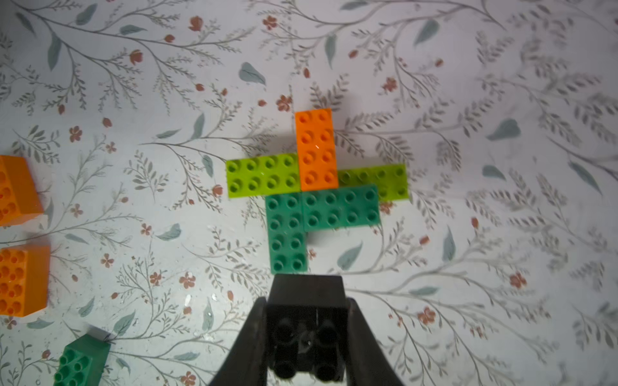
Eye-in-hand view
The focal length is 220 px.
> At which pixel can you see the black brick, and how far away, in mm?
(307, 321), 80 millimetres
